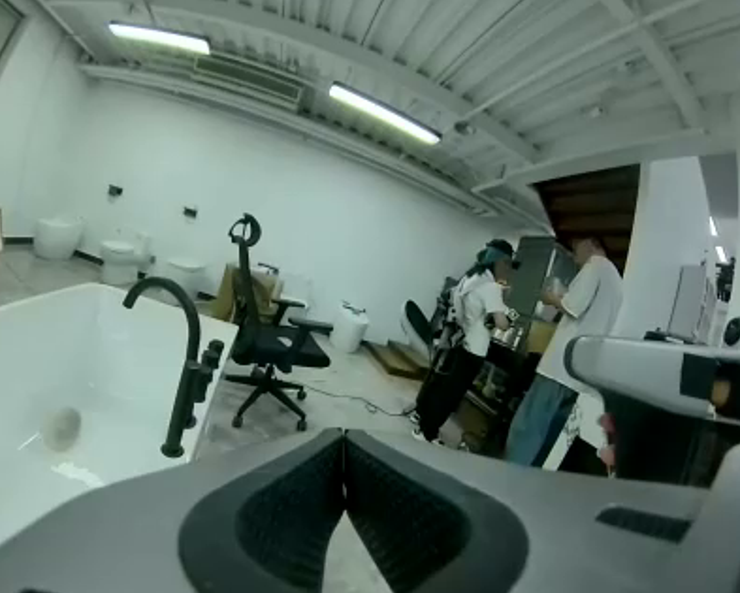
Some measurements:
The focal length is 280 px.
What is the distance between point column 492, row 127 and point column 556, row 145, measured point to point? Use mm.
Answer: 737
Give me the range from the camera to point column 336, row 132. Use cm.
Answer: 322.2
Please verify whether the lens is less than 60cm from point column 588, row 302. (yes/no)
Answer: No.
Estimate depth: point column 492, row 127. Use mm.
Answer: 2513
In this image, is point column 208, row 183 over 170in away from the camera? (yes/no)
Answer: No.
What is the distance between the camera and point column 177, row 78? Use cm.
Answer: 251.1
